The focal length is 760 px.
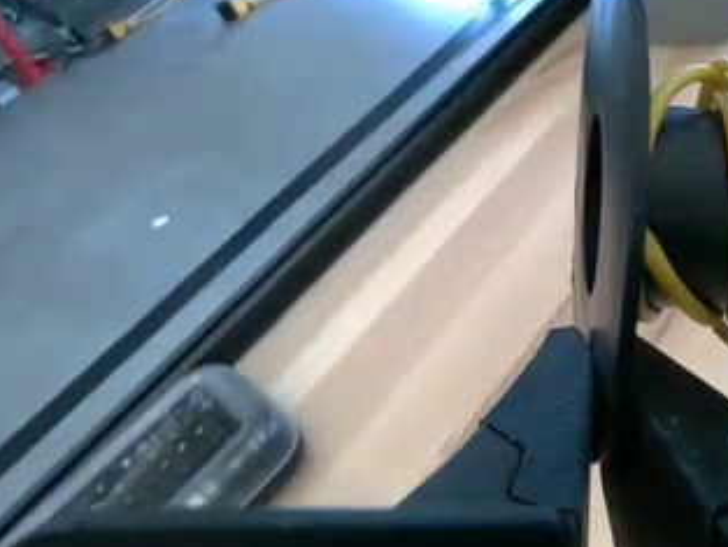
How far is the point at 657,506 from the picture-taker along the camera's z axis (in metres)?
0.068

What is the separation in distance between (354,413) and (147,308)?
1524mm

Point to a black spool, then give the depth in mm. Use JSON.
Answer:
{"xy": [694, 208], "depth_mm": 96}

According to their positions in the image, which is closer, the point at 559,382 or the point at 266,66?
the point at 559,382

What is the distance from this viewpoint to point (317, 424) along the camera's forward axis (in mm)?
388

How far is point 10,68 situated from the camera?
3048 millimetres

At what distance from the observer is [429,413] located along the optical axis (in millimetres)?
367

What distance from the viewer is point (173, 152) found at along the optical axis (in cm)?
228.6

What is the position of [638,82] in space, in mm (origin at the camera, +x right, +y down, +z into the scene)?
(31, -22, 80)

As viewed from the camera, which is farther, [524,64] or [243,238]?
[243,238]

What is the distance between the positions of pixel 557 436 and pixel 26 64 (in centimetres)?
320.6

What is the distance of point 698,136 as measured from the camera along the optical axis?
0.326ft

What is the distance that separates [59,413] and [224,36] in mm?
1519

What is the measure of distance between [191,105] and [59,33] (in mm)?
1012

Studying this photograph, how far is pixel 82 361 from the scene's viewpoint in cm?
178.5

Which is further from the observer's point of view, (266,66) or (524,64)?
(266,66)

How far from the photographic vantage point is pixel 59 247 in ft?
7.001

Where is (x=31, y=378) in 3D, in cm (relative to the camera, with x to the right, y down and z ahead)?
(-70.8, 22.5, 180.8)
